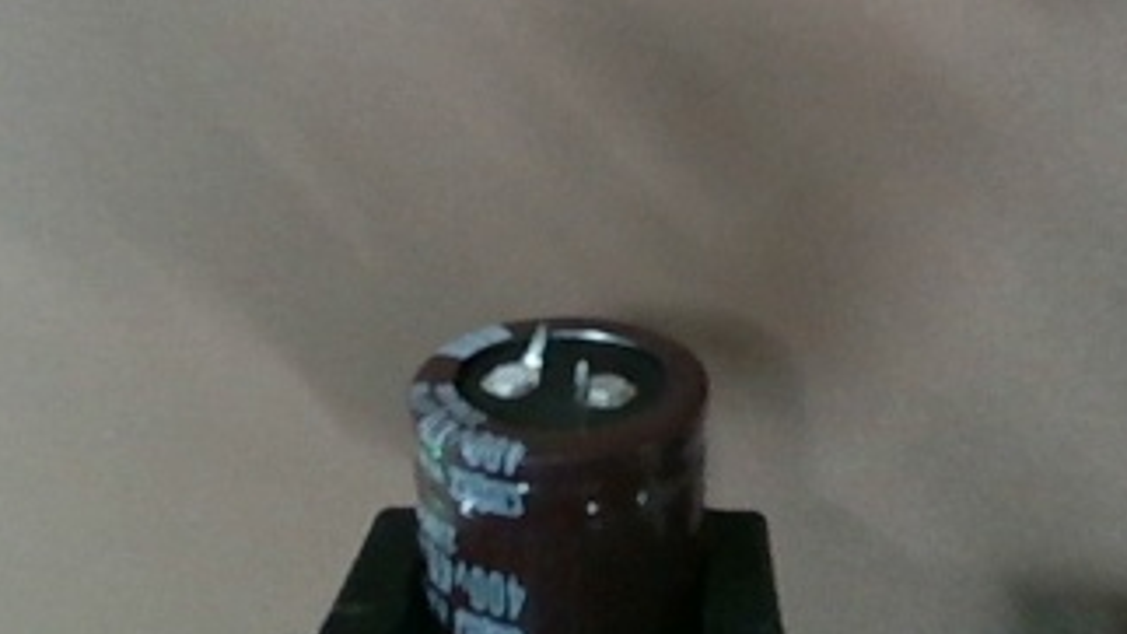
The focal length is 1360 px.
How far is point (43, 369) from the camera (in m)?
0.195
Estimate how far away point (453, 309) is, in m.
0.175
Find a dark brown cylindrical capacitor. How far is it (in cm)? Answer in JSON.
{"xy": [558, 425], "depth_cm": 12.7}
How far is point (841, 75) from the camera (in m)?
0.153
